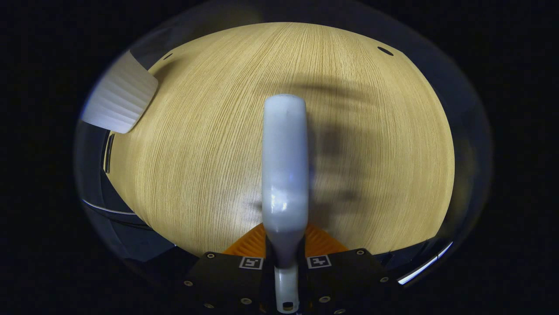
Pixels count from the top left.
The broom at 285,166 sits 10 centimeters from the camera.
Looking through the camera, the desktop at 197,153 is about 16 centimeters away.
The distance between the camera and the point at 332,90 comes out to 16 centimeters.
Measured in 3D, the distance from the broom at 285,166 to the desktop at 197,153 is 13 centimeters.
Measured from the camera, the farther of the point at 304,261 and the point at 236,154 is the point at 236,154.
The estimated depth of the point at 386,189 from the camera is 14 centimeters.
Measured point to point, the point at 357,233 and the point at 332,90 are 22 centimeters apart.
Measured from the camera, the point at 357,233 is 13 centimeters away.
